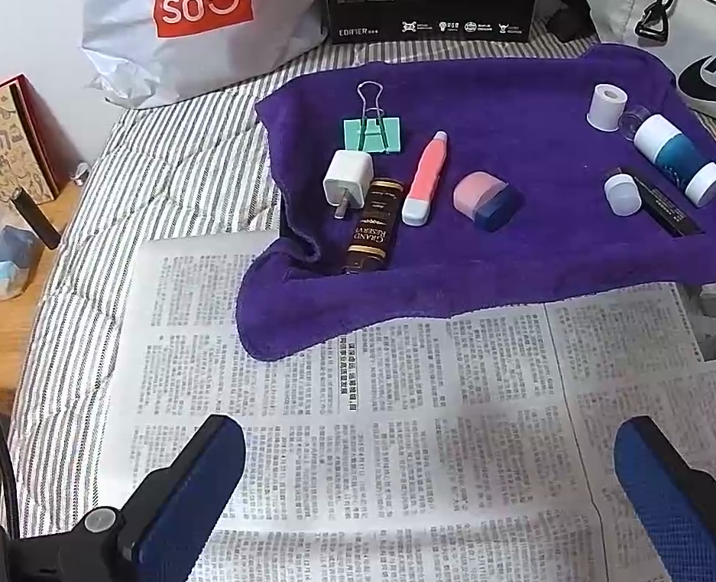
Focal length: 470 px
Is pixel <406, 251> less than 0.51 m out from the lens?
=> Yes
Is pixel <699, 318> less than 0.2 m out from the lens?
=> No
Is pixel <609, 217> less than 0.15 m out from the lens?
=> No
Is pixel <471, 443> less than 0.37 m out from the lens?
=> Yes
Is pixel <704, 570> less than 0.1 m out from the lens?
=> Yes
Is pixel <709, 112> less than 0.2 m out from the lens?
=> No
